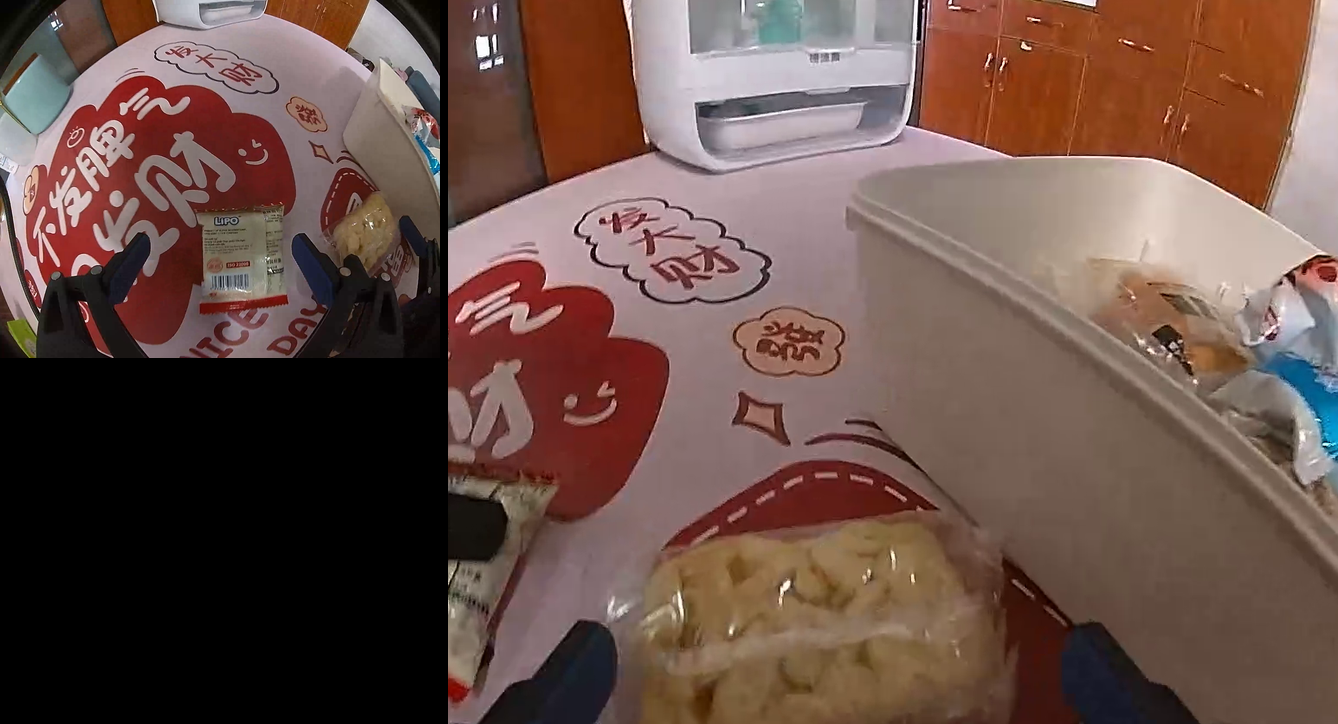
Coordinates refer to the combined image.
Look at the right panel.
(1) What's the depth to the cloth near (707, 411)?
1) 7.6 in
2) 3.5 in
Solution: 1
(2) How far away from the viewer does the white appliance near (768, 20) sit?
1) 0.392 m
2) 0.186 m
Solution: 1
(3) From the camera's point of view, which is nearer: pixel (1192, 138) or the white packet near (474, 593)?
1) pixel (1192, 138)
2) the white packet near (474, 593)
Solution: 2
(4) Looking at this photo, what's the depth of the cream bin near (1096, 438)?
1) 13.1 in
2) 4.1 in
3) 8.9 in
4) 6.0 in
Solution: 2
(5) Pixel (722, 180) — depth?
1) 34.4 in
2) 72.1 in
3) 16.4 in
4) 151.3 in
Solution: 3
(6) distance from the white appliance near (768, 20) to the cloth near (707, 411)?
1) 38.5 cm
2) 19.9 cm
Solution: 1
